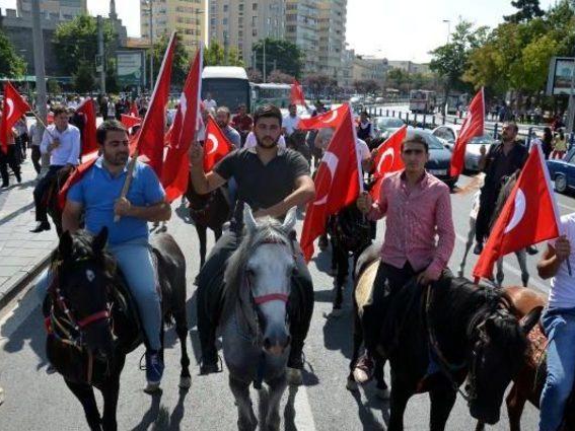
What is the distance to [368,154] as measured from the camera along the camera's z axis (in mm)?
8266

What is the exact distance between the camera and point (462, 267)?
9076 millimetres

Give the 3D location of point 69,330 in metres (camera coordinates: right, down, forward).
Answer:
(-1.48, 0.78, 3.83)

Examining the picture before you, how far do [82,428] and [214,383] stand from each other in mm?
1261

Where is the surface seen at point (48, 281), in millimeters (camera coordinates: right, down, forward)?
(-1780, 490, 4199)

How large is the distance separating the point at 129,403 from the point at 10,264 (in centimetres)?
451

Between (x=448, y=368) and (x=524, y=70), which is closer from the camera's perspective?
(x=448, y=368)

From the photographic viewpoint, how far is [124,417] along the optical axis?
15.6 ft

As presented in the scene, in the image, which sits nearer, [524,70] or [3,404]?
[3,404]

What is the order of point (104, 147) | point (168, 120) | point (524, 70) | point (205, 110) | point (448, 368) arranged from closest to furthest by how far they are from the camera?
point (448, 368)
point (104, 147)
point (205, 110)
point (168, 120)
point (524, 70)

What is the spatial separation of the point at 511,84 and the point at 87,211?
44.2 m

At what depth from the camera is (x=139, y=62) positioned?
40.6 metres

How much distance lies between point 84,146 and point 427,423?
7784mm

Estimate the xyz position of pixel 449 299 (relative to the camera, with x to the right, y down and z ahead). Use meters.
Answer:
(1.07, 0.55, 3.71)

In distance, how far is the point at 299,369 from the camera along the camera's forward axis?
4343mm

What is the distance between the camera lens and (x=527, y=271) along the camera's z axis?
29.0ft

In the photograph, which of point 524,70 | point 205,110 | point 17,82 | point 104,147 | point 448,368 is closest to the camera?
point 448,368

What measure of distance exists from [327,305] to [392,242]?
121 inches

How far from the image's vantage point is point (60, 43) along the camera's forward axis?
75.8m

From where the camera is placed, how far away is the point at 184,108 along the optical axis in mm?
5213

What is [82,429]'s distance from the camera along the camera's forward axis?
4.57 meters

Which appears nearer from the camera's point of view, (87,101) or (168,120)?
(87,101)

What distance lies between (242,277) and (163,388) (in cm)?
233
